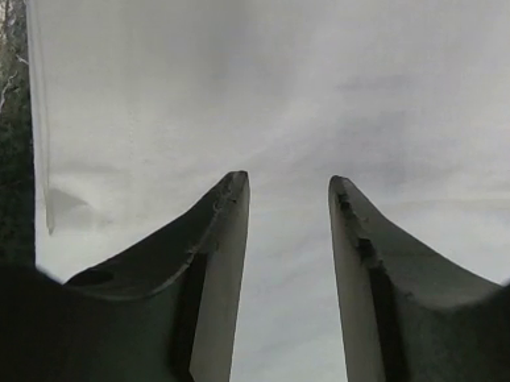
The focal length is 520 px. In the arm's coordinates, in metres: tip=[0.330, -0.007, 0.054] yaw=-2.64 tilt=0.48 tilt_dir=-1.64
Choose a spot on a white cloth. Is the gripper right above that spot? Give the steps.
White cloth: pixel (496, 63)
Where the gripper would land: (257, 120)
Offset right in the image ~ 0.095 m
Offset up in the image ~ 0.014 m
Image right, in the arm's axes = (cos(yaw), sin(yaw)) = (cos(-2.64), sin(-2.64)) = (-0.877, -0.481)
Image up, in the arm's axes = (-sin(yaw), cos(yaw)) = (0.481, -0.877)
Move = offset right * image right + offset up * image up = 0.095 * (-0.877, -0.481) + 0.014 * (0.481, -0.877) = (-0.077, -0.058) m
Target = tip + move = (0.330, -0.007) + (-0.077, -0.058) = (0.253, -0.065) m
Distance to move = sqrt((-0.077)**2 + (-0.058)**2) = 0.096 m
Lined up (within 0.02 m)? 0.096 >= 0.02, so no
